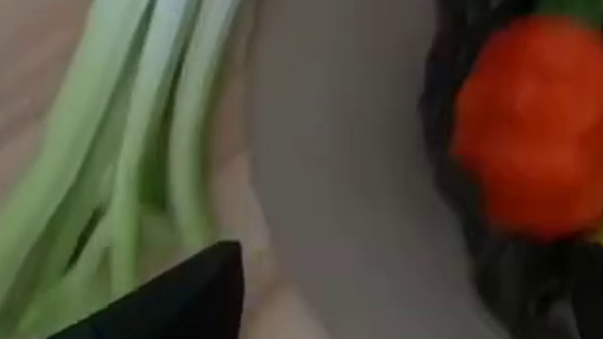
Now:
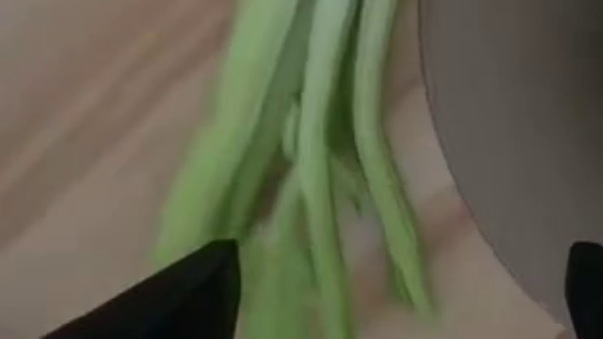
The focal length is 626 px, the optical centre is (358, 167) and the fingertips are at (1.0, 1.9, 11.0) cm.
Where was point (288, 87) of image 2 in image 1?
[111, 144]
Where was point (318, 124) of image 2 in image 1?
[132, 177]
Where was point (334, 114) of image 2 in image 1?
[151, 171]
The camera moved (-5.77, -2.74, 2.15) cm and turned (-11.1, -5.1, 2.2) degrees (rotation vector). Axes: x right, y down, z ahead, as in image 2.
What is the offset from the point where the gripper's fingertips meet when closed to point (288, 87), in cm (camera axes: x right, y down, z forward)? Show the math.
In image 1: (111, 144)
Lens distortion: small
Corrected for the turn = (111, 144) rotated by (11.1, 5.1, -2.2) degrees = (165, 31)
Disparity in x = 165 − 288 = -123 px
Pixels from centre = 165 − 358 = -193 px
Depth = (focal length × move right − pixels from centre × move ahead) / disparity = (626 × (-5.77) − (-193) × 2.15) / (-123) = (-3612.02 − (-414.95)) / (-123) = -3197.07 / (-123) = 26.0 cm
Right of the camera = (x − centre x) × depth / focal length = (288 − 358) × 26.0 / 626 = -2.9 cm
Down from the camera = (y − centre y) × depth / focal length = (87 − 167) × 26.0 / 626 = -3.3 cm
From the fingertips = (right, down, depth) − fingertips = (-2.9, -3.3, 26.0) − (1.0, 1.9, 11.0) = (-3.9, -5.2, 15.0) cm
Is that point where the fingertips would close? no
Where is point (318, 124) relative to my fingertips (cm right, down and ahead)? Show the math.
In image 1: (132, 177)
Lens distortion: small
Corrected for the turn = (132, 177) rotated by (11.1, 5.1, -2.2) degrees = (189, 63)
Disparity in x = 189 − 318 = -129 px
Pixels from centre = 189 − 358 = -169 px
Depth = (focal length × move right − pixels from centre × move ahead) / disparity = (626 × (-5.77) − (-169) × 2.15) / (-129) = (-3612.02 − (-363.35)) / (-129) = -3248.67 / (-129) = 25.2 cm
Right of the camera = (x − centre x) × depth / focal length = (318 − 358) × 25.2 / 626 = -1.6 cm
Down from the camera = (y − centre y) × depth / focal length = (124 − 167) × 25.2 / 626 = -1.7 cm
From the fingertips = (right, down, depth) − fingertips = (-1.6, -1.7, 25.2) − (1.0, 1.9, 11.0) = (-2.6, -3.6, 14.2) cm
Is that point where the fingertips would close? no
